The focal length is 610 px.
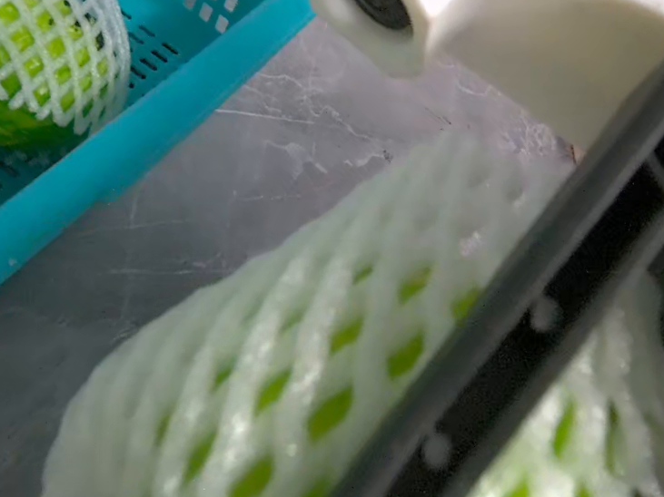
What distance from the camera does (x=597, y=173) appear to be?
53 mm

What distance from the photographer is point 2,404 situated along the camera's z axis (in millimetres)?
239

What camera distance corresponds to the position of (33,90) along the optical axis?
0.225 meters

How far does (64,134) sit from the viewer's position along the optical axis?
24.2 cm

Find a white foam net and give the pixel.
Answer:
[269,375]

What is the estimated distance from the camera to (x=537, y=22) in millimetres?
102

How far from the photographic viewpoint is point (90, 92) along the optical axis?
0.236m
